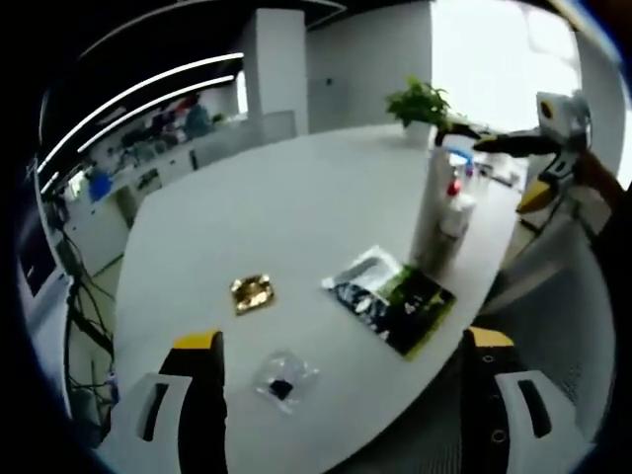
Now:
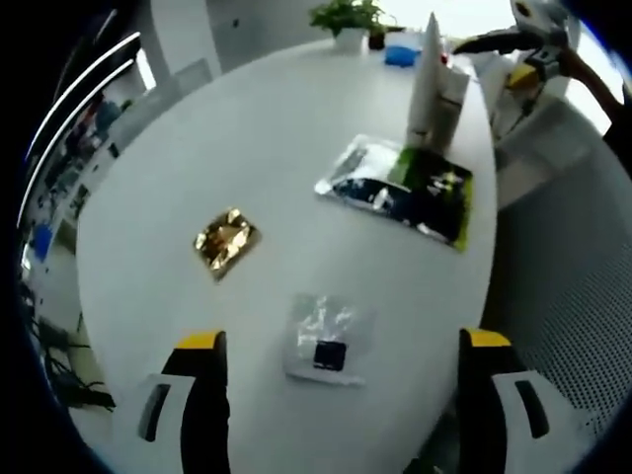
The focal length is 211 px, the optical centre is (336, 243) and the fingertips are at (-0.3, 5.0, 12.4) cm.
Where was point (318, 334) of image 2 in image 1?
[279, 374]
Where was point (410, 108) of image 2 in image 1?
[413, 233]
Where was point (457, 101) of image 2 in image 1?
[453, 235]
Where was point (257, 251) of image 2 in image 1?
[270, 309]
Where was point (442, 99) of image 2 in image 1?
[440, 231]
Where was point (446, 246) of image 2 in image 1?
[399, 354]
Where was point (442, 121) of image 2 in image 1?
[438, 251]
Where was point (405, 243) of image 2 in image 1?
[367, 343]
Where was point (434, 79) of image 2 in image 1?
[433, 212]
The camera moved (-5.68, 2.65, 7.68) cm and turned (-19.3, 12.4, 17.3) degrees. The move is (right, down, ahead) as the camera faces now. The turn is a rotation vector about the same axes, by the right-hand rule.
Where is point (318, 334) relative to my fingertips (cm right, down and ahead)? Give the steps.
In image 1: (279, 374)
Lens distortion: significant, but it mostly cancels in the depth
Without the rotation = (279, 374) rotated by (19.3, -12.4, -17.3) degrees = (269, 311)
Disparity in x = 269 - 318 = -49 px
Pixels from centre = 269 - 336 = -67 px
Depth = (focal length * move right - pixels from centre * move ahead) / disparity = (211 * (-5.68) - (-67) * 7.68) / (-49) = (-1198.48 - (-514.56)) / (-49) = -683.92 / (-49) = 14.0 cm
Right of the camera ~ -1.3 cm
Down from the camera ~ 6.5 cm
Offset = (right, down, depth) - fingertips = (-1.3, 6.5, 14.0) - (-0.3, 5.0, 12.4) = (-1.0, 1.5, 1.6) cm
Would the fingertips close on that exact spot? no
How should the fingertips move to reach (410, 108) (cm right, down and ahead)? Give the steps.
In image 1: (413, 233)
Lens distortion: too large to triangulate
Estimated depth ~ 18.9 cm
Right of the camera ~ 8.2 cm
Down from the camera ~ -15.1 cm
Offset = (right, down, depth) - fingertips = (8.2, -15.1, 18.9) - (-0.3, 5.0, 12.4) = (8.5, -20.1, 6.5) cm
Would the fingertips close on that exact spot? no
